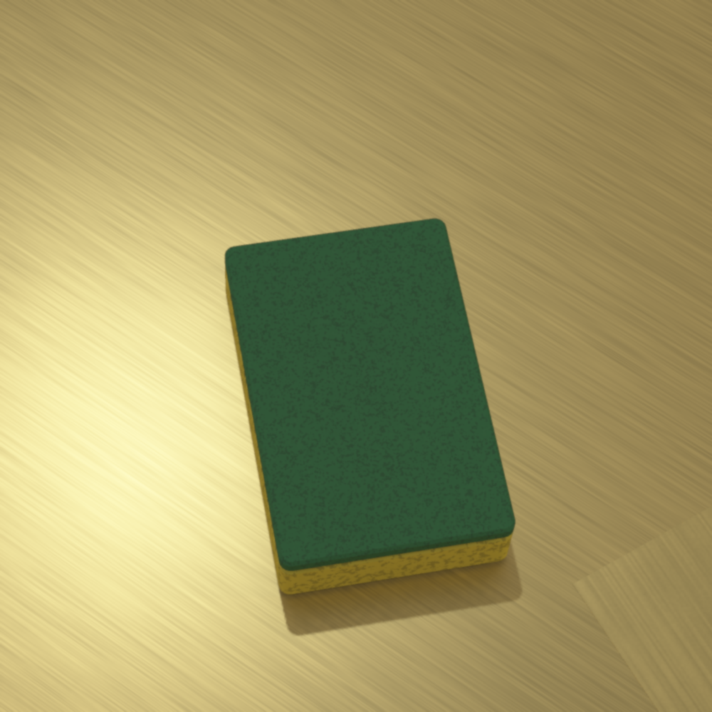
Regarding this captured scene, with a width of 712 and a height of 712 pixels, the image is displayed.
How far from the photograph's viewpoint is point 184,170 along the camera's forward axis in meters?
0.75

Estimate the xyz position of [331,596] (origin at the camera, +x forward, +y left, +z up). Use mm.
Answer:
(677, 8, -75)

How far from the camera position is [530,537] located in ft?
2.26

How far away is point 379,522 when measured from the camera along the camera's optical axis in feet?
2.17

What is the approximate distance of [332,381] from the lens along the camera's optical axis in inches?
26.86

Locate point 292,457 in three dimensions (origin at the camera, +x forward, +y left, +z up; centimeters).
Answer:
(67.0, 2.0, -3.1)

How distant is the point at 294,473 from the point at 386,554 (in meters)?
0.04

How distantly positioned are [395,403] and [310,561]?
60 mm

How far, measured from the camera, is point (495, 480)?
66.9 cm

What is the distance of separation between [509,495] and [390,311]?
73 millimetres

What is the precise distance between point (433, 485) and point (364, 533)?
0.03m

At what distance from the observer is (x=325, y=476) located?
0.67 meters

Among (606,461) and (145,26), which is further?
(145,26)

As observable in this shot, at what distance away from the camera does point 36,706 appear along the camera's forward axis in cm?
65.7

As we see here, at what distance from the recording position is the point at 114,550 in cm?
68.2

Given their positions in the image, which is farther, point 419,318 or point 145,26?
point 145,26
